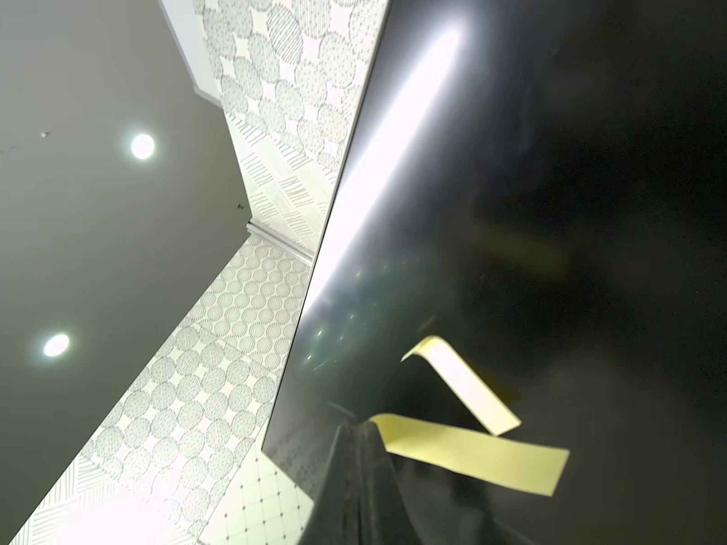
Ranking point x=463, y=132 and point x=436, y=339 by distance from the camera, which comes out farther?
=> Point x=436, y=339
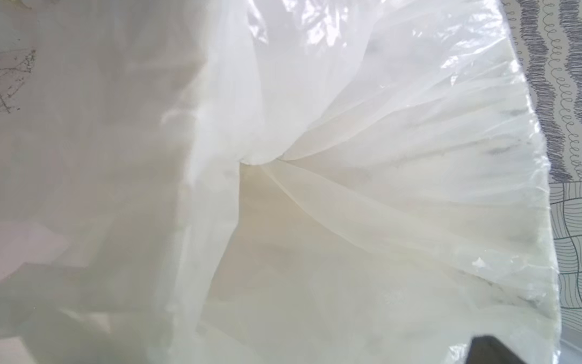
Ranking point x=321, y=87 and point x=88, y=355 by distance from the camera, which comes out farther?
=> Point x=321, y=87
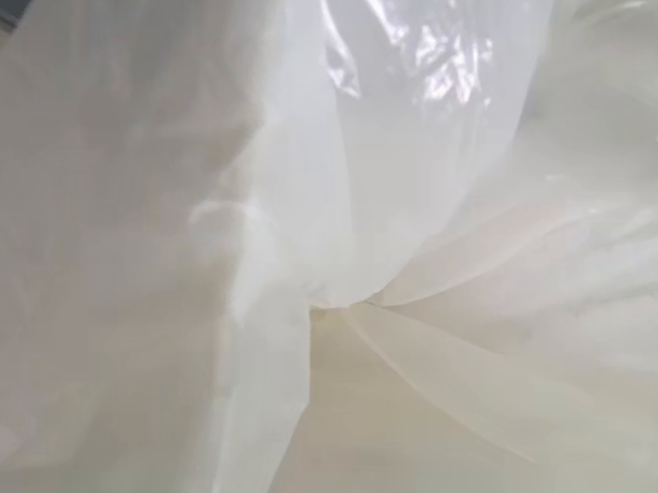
Ranking point x=101, y=38 and point x=449, y=79 by distance from the camera, which comes out farther?
=> Point x=449, y=79
